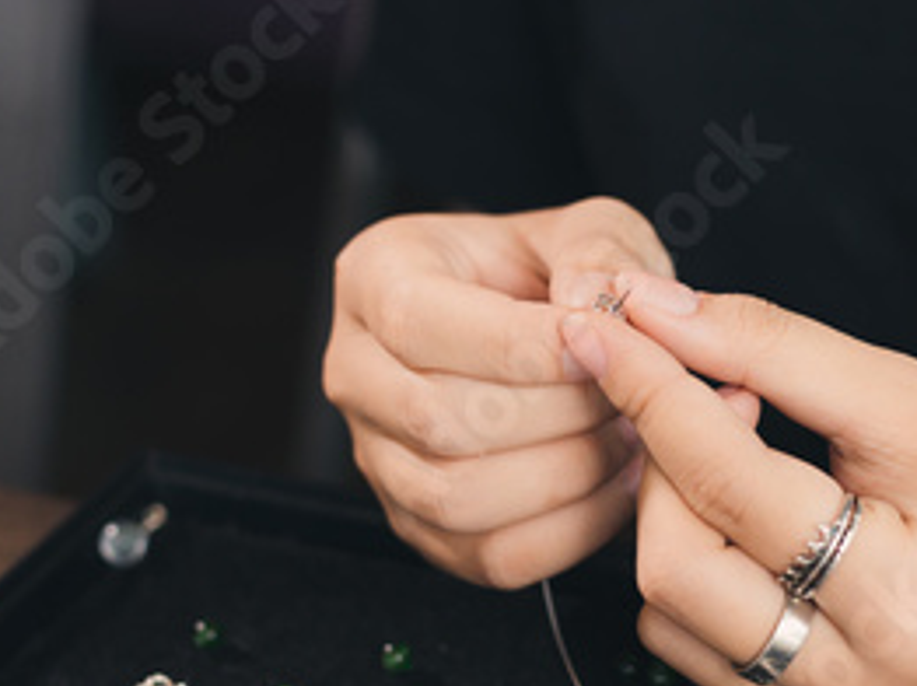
Q1. Give me the range from the camera to the silver ring at (820, 554). Give it in mm.
A1. 548 mm.

